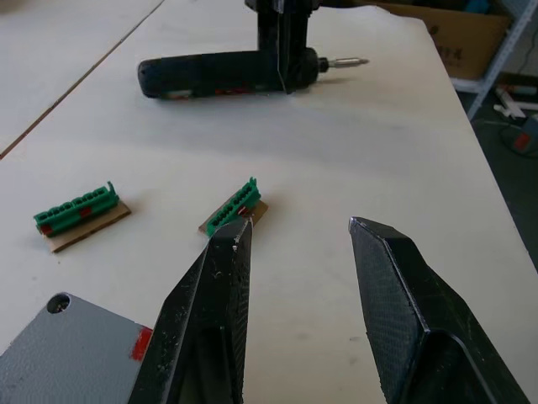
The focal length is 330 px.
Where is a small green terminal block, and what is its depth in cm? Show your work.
Pixel: (59, 219)
Endpoints: (72, 200), (81, 221)
Span in the image = sqrt((81 - 72)**2 + (221 - 200)**2) = 23 px
True span ~ 1.4 cm
Distance = focal length * true span / span in the image = 330 * 1.4 / 23 = 20.1 cm
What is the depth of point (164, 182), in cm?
23.1
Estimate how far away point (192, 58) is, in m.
0.285
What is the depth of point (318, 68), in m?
0.303
